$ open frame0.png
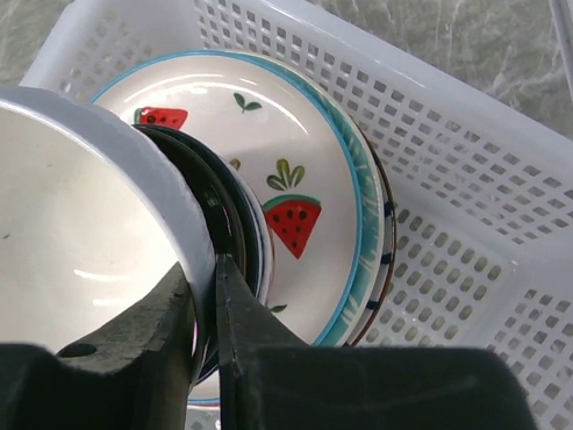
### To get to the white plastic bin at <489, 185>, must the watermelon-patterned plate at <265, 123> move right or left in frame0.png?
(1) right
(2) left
1

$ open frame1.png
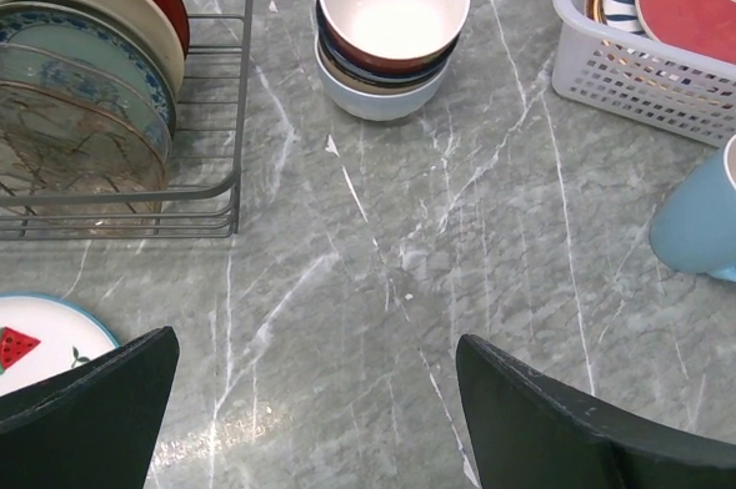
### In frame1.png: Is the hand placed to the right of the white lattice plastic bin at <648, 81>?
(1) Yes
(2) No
2

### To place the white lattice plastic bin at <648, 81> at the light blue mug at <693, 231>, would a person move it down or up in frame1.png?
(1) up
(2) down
2

